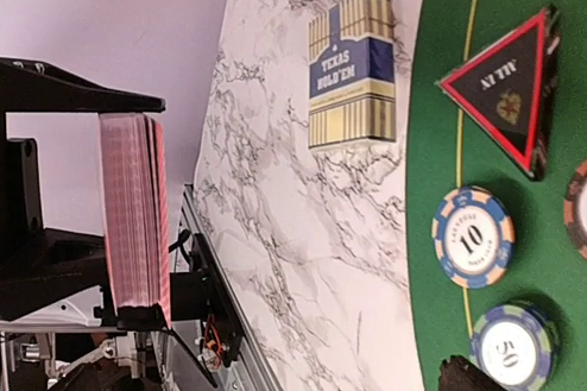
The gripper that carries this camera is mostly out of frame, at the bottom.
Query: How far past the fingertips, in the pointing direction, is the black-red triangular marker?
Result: 8.1 cm
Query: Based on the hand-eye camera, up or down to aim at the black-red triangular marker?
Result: up
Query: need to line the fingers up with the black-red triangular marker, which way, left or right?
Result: right
